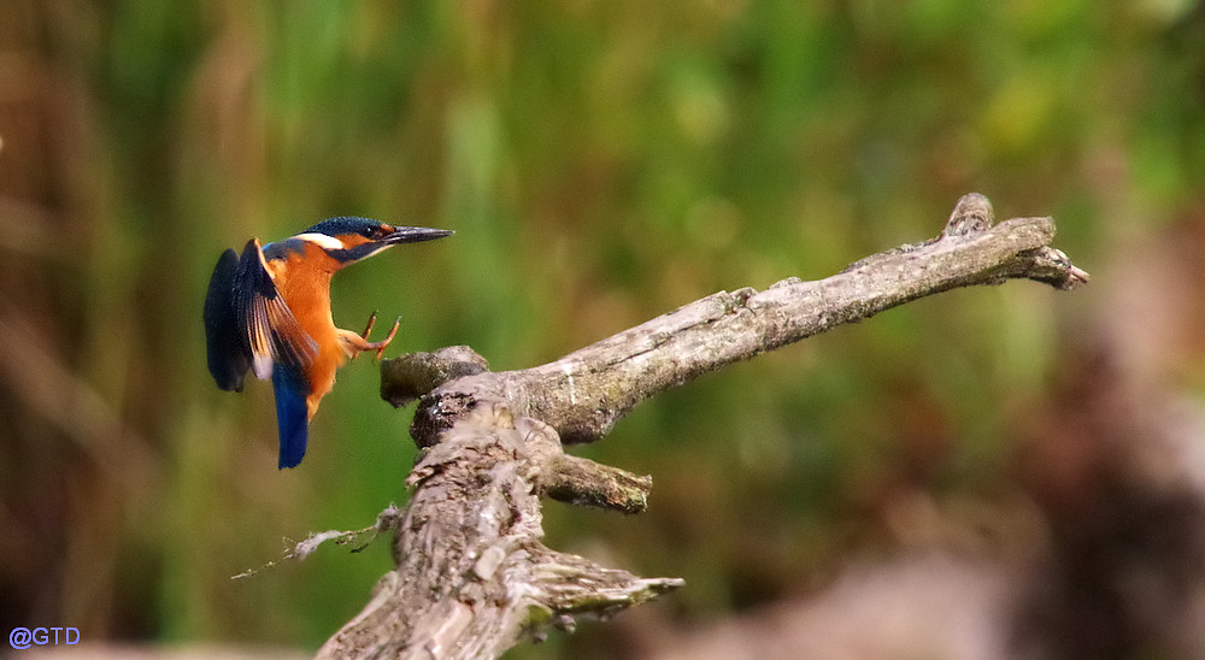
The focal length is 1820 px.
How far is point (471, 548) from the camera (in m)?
0.80
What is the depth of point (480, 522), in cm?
81.7
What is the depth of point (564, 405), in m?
0.95
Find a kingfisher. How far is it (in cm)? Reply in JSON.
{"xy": [293, 316], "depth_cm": 87.3}
